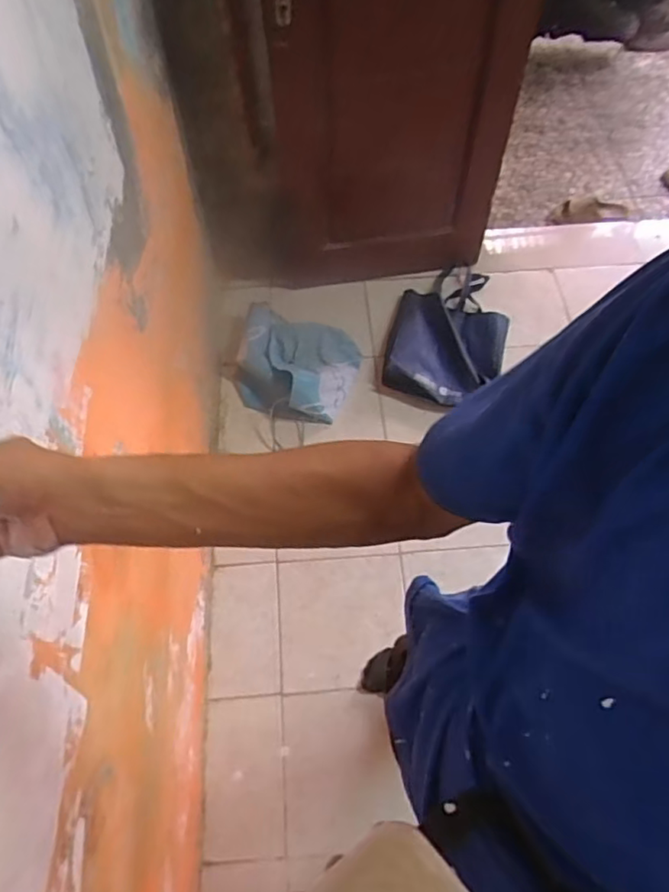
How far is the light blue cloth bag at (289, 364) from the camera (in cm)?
165.8
